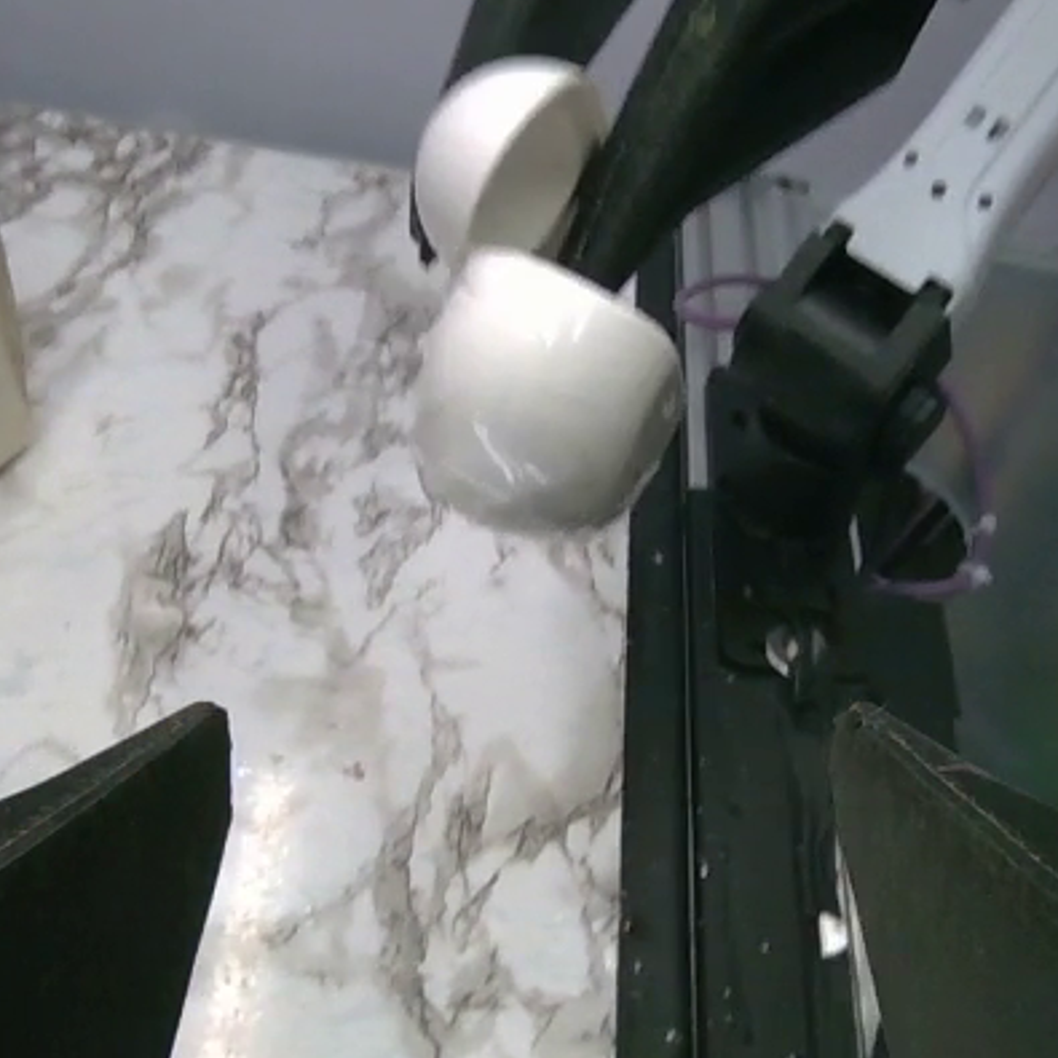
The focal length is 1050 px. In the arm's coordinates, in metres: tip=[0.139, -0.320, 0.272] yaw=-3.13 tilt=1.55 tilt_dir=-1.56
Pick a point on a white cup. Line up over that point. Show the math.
White cup: pixel (547, 395)
Where the gripper would land: (530, 734)
Offset right in the picture ≈ -0.006 m
Offset up in the picture ≈ -0.001 m
Picture right, in the arm's axes = (cos(yaw), sin(yaw)) = (cos(-3.13), sin(-3.13)) = (-1.000, -0.012)
Picture up, in the arm's axes = (-sin(yaw), cos(yaw)) = (0.012, -1.000)
Move = offset right × picture right + offset up × picture up = -0.006 × (-1.000, -0.012) + (-0.001) × (0.012, -1.000) = (0.006, 0.001) m
Goal = tip + move = (0.139, -0.320) + (0.006, 0.001) = (0.145, -0.319) m
Distance to move = √(0.006² + 0.001²) = 0.006 m
Lined up before the move (within 0.02 m)? 0.006 < 0.02, so yes
